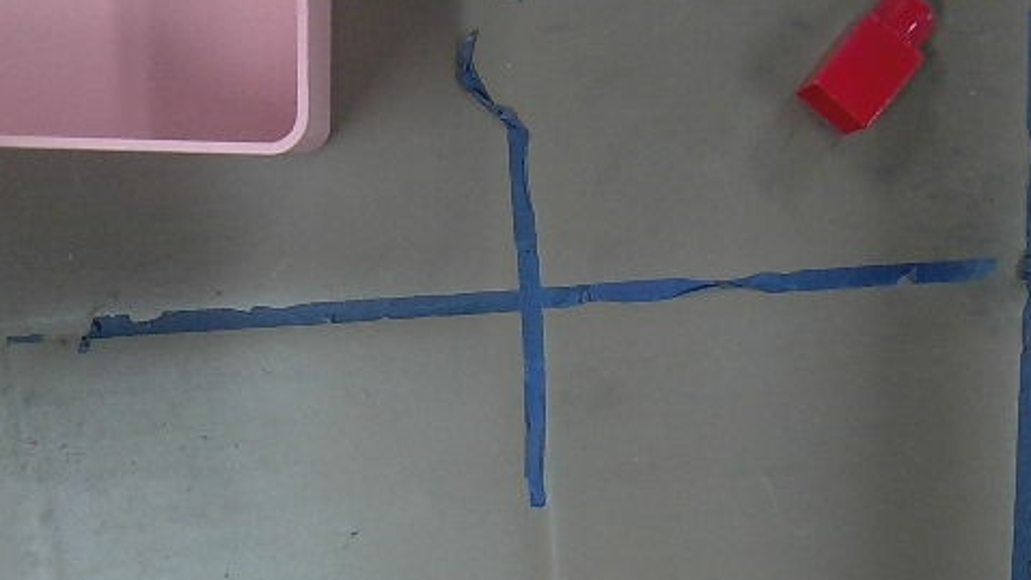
**Question:** how wide the red one-stud block is? Answer in a sentence.
**Answer:** Width-wise, the red one-stud block comes in at 1.3 in.

